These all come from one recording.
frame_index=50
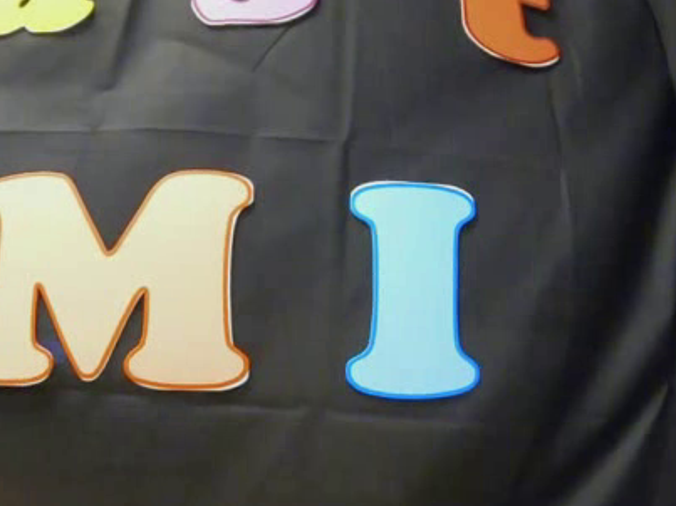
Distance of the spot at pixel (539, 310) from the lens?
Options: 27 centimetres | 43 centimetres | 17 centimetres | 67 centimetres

67 centimetres

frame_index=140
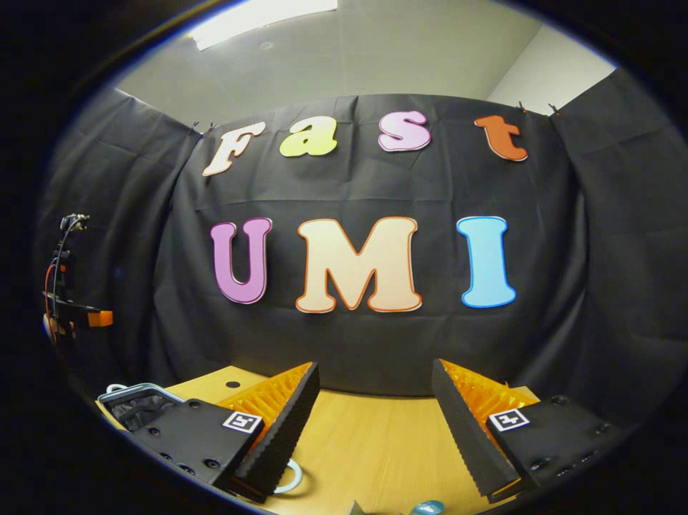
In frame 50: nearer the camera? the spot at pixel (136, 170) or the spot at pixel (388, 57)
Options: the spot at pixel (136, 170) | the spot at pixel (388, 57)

the spot at pixel (136, 170)

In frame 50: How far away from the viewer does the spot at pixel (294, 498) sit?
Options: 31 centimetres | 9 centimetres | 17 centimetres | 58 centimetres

58 centimetres

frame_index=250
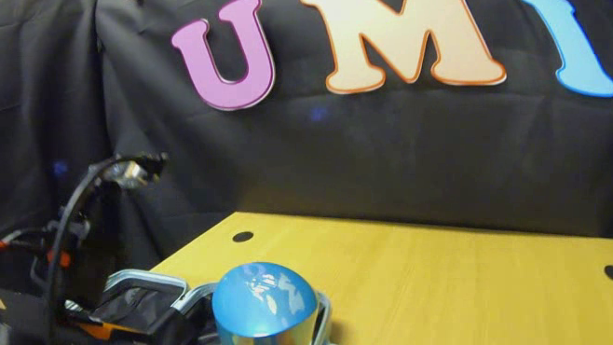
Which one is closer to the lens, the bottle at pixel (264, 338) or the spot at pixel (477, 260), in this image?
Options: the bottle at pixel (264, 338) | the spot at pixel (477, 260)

the bottle at pixel (264, 338)

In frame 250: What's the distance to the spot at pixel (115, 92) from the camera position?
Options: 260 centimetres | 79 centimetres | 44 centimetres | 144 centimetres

79 centimetres

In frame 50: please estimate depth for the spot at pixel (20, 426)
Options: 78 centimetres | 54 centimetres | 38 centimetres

54 centimetres

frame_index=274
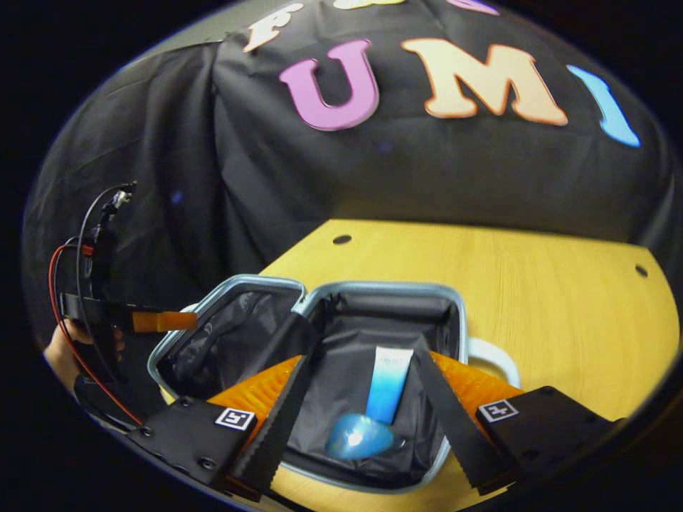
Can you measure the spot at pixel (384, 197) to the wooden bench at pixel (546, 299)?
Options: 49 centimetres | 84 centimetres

49 centimetres

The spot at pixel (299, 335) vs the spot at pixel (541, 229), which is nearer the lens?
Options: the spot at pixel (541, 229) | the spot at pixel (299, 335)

the spot at pixel (299, 335)

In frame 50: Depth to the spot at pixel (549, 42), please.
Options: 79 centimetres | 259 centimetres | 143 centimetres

79 centimetres

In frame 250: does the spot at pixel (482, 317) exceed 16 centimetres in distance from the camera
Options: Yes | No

Yes

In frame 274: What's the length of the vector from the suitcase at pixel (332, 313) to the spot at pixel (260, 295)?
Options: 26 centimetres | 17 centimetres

17 centimetres

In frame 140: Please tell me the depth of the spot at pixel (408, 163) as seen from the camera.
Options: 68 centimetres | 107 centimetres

68 centimetres

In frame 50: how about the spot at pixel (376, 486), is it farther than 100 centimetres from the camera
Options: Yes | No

No

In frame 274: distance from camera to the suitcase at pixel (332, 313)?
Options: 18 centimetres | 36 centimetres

36 centimetres

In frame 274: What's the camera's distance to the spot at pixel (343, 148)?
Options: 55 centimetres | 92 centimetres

55 centimetres

